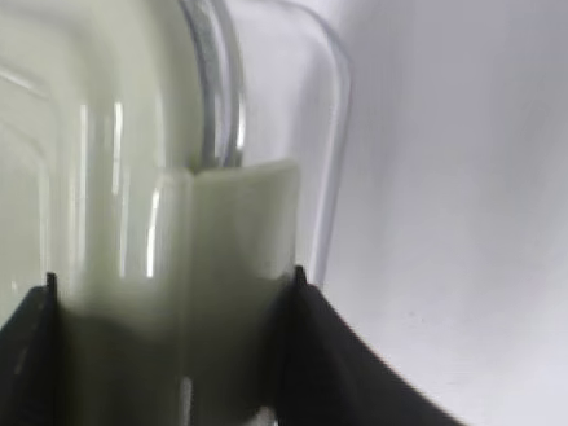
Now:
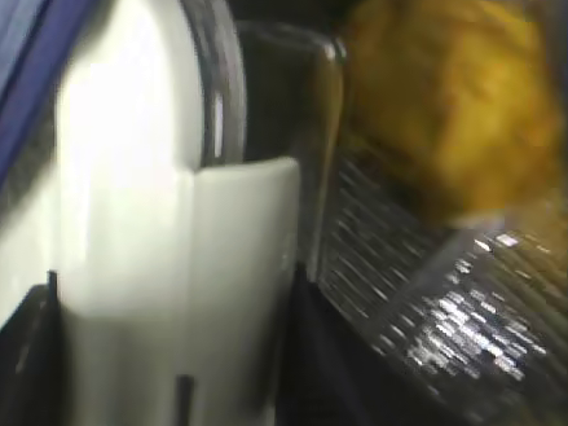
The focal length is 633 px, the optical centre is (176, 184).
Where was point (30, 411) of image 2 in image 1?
on the gripper
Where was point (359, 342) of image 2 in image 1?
on the gripper
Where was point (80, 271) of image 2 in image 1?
moved
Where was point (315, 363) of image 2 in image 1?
on the gripper
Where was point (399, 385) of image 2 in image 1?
on the gripper
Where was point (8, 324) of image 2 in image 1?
on the gripper
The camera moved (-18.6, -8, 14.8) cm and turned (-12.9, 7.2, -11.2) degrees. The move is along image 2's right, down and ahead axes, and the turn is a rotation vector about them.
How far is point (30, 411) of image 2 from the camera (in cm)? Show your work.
Match in image 1: it moves with the camera, so can't triangulate
Depth by eye: about 8.2 cm
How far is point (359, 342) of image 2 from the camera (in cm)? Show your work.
Match in image 1: it moves with the camera, so can't triangulate
Depth by eye: about 9.2 cm
